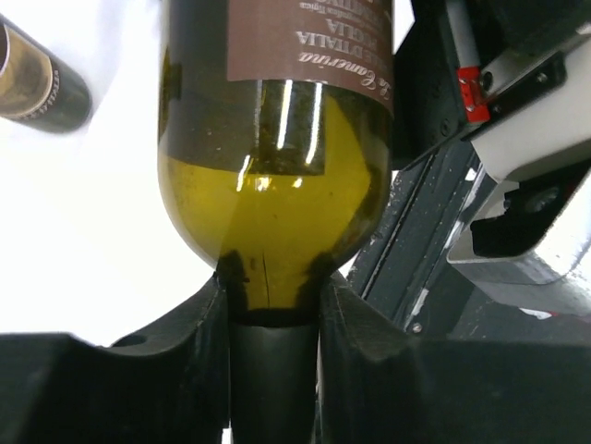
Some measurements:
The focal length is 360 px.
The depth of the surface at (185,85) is ten centimetres.
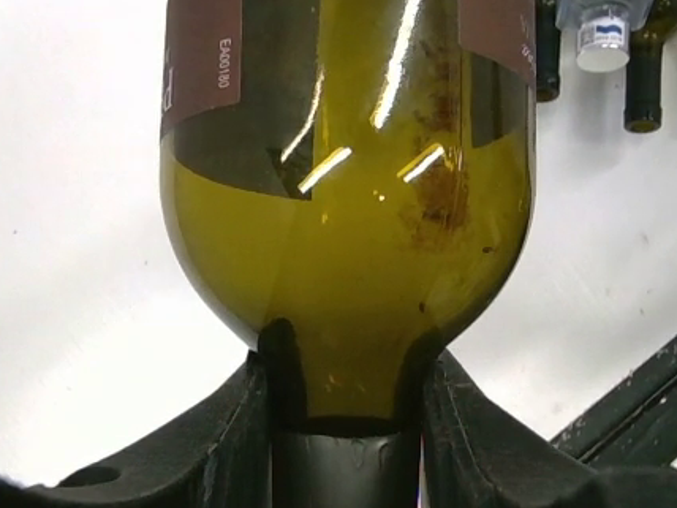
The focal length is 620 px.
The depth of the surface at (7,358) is forty-seven centimetres.
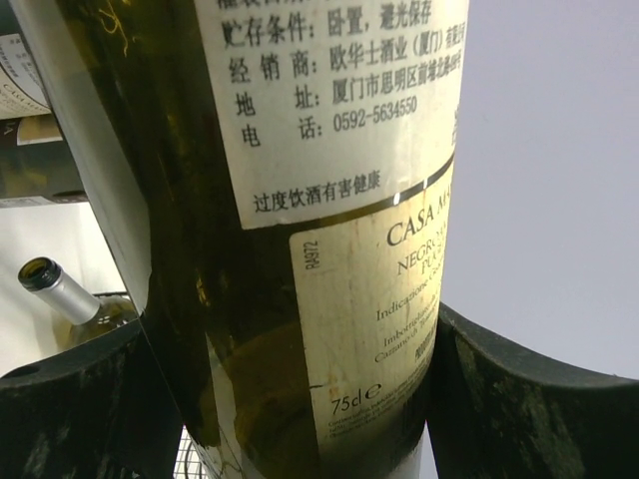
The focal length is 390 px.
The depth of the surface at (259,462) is nine centimetres.
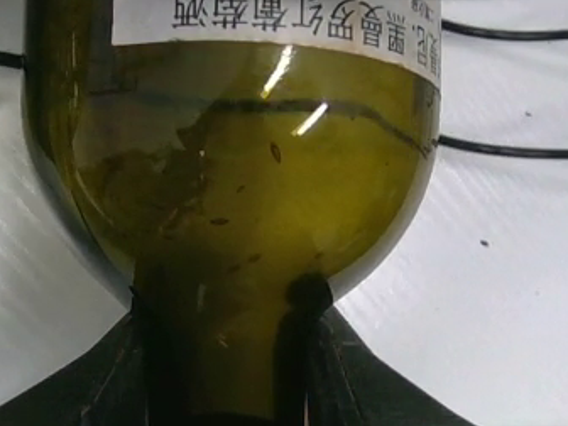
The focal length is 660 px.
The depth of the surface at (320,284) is eleven centimetres.
